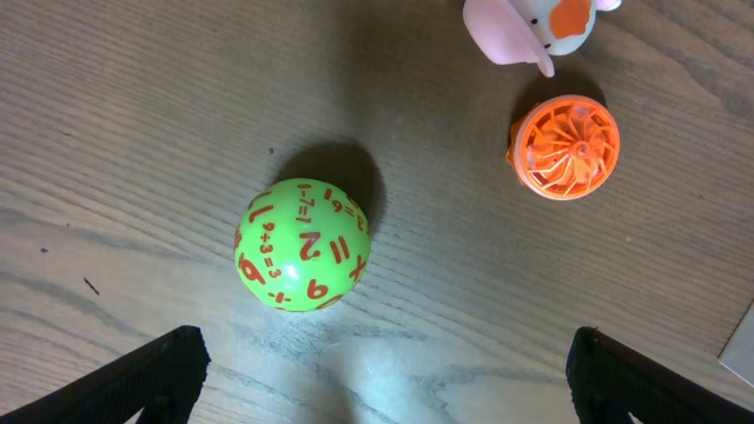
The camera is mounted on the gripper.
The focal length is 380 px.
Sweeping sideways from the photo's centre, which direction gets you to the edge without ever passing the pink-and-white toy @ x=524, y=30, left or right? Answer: left
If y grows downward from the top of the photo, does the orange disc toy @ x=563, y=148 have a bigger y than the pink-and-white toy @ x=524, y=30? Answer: yes
